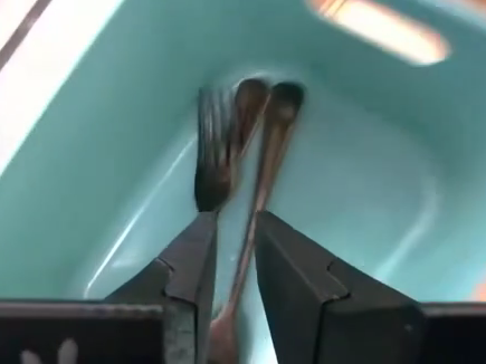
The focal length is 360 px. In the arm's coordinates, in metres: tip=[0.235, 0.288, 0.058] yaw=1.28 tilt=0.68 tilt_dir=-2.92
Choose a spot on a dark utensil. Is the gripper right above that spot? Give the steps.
Dark utensil: at (259, 185)
Spot straight below the gripper: (280, 237)
Error right in the picture ~ -0.007 m
Error up in the picture ~ 0.025 m
Picture right, in the arm's axes = (cos(yaw), sin(yaw)) = (cos(1.28), sin(1.28)) = (0.287, 0.958)
Picture up, in the arm's axes = (-sin(yaw), cos(yaw)) = (-0.958, 0.287)
Move = error right * picture right + error up * picture up = -0.007 * (0.287, 0.958) + 0.025 * (-0.958, 0.287) = (-0.026, 0.000) m
Target = tip + move = (0.235, 0.288) + (-0.026, 0.000) = (0.209, 0.288) m
Length of the move = sqrt((-0.026)**2 + 0.000**2) = 0.026 m
Lined up (within 0.02 m)? 0.026 >= 0.02, so no
